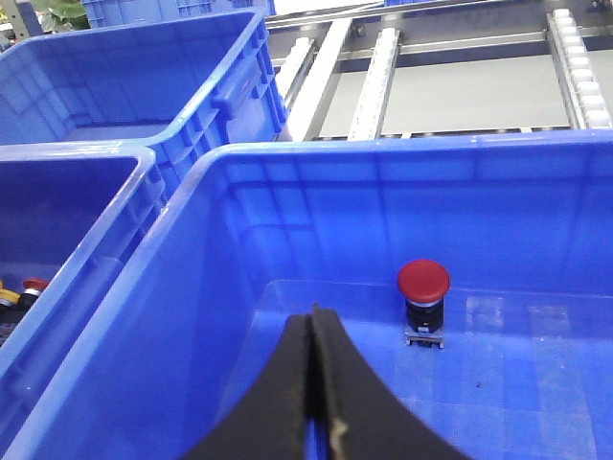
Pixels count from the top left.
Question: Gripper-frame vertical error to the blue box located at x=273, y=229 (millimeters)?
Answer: Down by 90 millimeters.

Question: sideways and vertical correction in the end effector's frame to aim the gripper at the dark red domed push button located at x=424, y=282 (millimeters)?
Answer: Right by 86 millimeters; down by 98 millimeters.

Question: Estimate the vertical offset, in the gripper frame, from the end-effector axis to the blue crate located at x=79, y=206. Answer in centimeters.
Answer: Down by 8.6 centimeters.

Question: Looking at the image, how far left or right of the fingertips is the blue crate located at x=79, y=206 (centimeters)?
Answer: Left by 23.2 centimeters.

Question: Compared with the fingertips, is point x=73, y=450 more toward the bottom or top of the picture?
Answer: Bottom.

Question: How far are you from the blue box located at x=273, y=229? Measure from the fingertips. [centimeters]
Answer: 31.9 centimeters.

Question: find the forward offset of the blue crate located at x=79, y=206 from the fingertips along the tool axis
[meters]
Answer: 0.356 meters.

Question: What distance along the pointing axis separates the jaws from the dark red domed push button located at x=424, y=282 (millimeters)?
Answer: 218 millimeters.

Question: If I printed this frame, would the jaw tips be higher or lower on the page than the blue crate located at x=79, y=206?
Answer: Lower.

